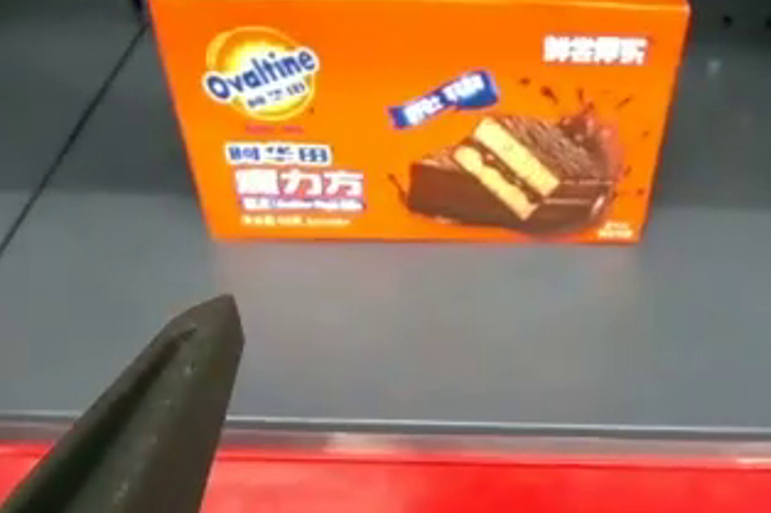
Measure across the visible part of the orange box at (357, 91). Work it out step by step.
Actual span: about 17.8 cm
Endpoints: (171, 89), (672, 97)
Span in pixels = sqrt((672 - 171)^2 + (97 - 89)^2) = 501 px
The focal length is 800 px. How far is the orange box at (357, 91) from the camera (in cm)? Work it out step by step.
Distance from the camera = focal length * actual span / span in pixels = 800 * 17.8 / 501 = 28.4 cm
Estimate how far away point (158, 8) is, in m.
0.261
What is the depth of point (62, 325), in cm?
29.3
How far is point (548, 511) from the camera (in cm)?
27.2
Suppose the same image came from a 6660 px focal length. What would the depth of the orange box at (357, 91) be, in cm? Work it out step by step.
Distance from the camera = focal length * actual span / span in pixels = 6660 * 17.8 / 501 = 236.6 cm
